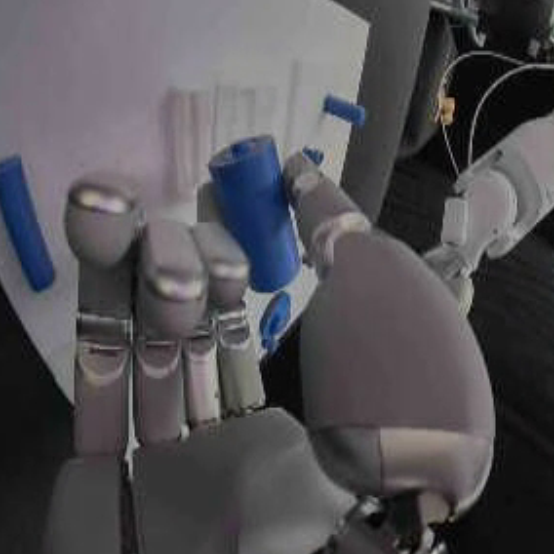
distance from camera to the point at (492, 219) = 0.274 m.
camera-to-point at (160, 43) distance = 0.106 m.
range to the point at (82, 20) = 0.072 m.
